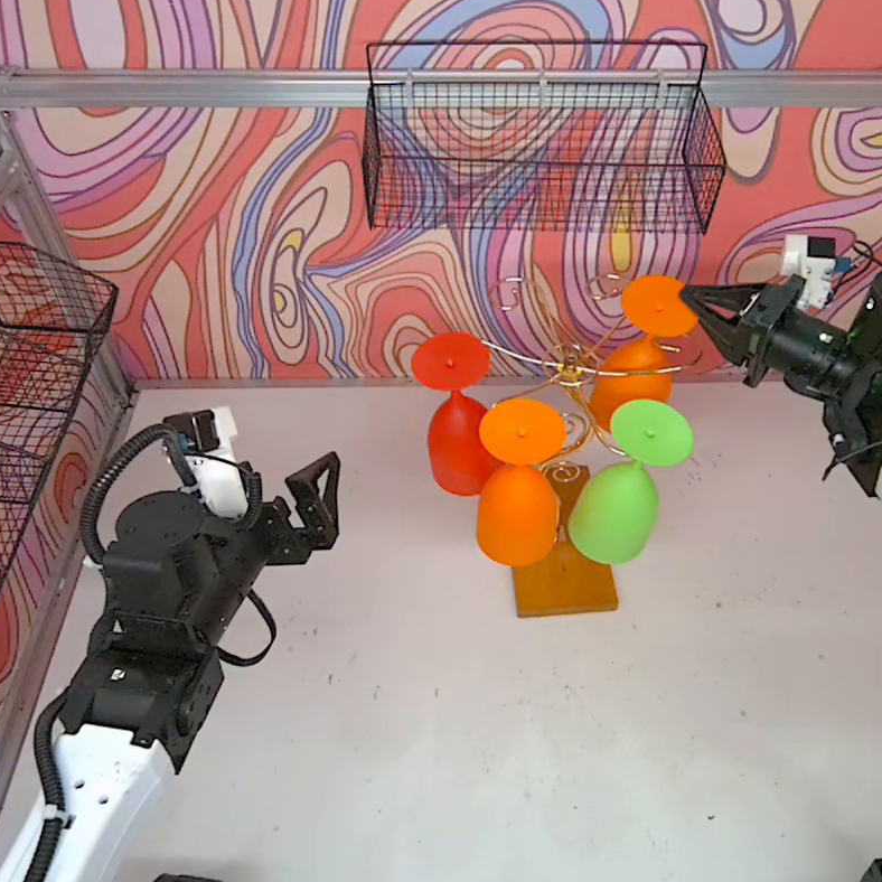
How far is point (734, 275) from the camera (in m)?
1.161
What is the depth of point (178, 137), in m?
0.988
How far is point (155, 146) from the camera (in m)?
0.992
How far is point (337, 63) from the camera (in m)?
0.932
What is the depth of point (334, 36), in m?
0.913
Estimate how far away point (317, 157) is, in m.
1.015
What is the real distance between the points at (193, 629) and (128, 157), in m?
0.696
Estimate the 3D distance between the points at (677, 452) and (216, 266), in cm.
72.0
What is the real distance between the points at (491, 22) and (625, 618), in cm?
69.7
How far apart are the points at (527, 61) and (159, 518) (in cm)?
69.0
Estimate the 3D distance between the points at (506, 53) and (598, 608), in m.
0.651
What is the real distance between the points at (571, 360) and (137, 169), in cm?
61.4
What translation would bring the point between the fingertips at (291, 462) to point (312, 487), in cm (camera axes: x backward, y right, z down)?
9.0, 3.7, 1.9
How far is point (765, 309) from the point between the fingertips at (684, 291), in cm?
9.9
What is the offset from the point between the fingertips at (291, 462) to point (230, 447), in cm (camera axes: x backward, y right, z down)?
10.6, -2.4, -1.2
